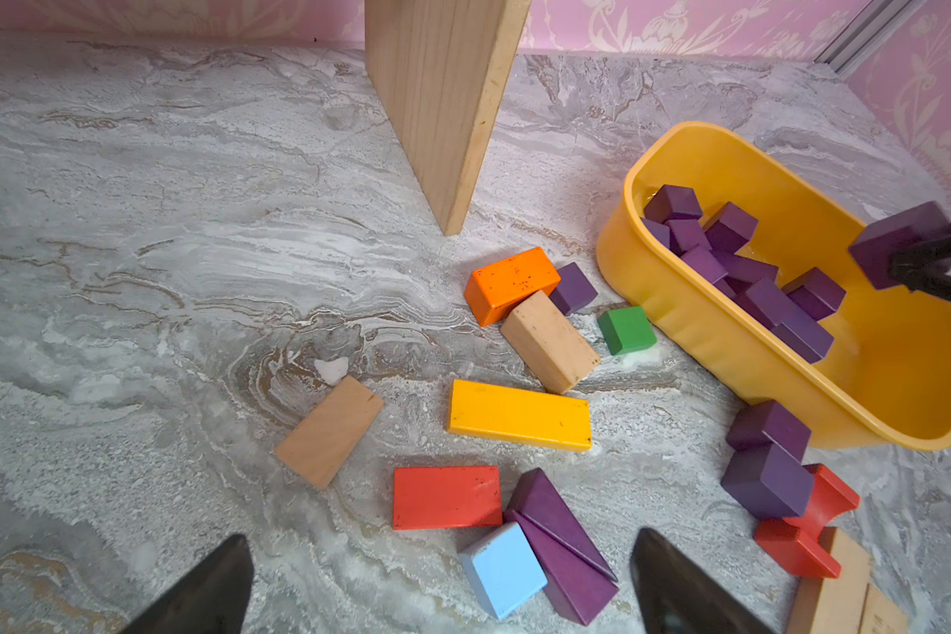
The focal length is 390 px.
[request] If the jaws kept going straight ahead, would they pass within 0.02m of the orange block located at column 499, row 286? Return a boolean.
[reply] False
[request] In a straight line, how far is the purple brick located at column 767, row 480 from the fingertips? Round it. Use a full sentence.
[reply] The gap from the gripper tips to the purple brick located at column 767, row 480 is around 0.24m.
[request] Measure how far the small cube located at column 503, row 569 sits above or below the gripper's centerline in the wrist view. Round it. Use a full sentence.
[reply] From the hand camera's perspective, the small cube located at column 503, row 569 is offset from the gripper centerline by 0.10m down.
[request] Please find the distance between the yellow storage bin located at column 886, row 389 and the gripper's fingertips. Round it. Use a full sentence.
[reply] The straight-line distance between the gripper tips and the yellow storage bin located at column 886, row 389 is 0.38m.
[request] How far away from the viewer does the orange block located at column 499, row 286 sit? Round it. Use a full sentence.
[reply] The depth at the orange block located at column 499, row 286 is 0.26m.
